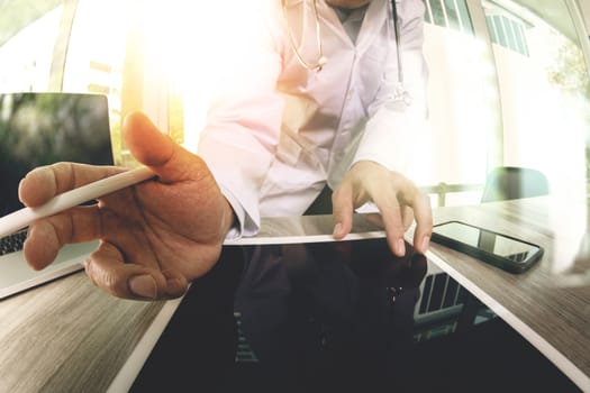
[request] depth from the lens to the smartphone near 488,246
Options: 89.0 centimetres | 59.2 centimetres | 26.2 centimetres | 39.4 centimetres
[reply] 39.4 centimetres
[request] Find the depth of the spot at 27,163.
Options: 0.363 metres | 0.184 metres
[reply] 0.363 metres
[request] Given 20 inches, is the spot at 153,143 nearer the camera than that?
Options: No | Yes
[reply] Yes
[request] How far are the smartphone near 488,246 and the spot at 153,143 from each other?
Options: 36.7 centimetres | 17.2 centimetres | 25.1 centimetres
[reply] 36.7 centimetres
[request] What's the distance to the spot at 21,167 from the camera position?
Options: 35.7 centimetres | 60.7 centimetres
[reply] 35.7 centimetres
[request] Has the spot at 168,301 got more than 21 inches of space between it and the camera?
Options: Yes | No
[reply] No
